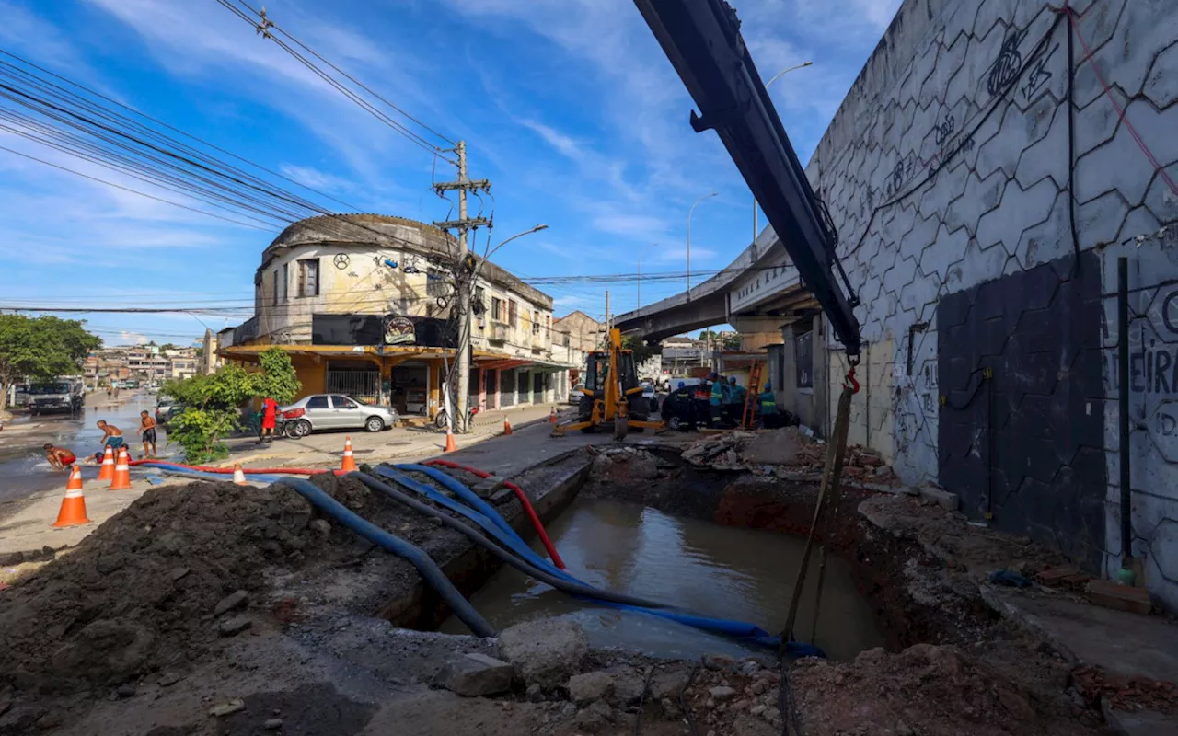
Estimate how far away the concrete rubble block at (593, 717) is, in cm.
283.8
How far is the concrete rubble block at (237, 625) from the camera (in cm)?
377.7
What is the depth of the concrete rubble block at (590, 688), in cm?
310.0
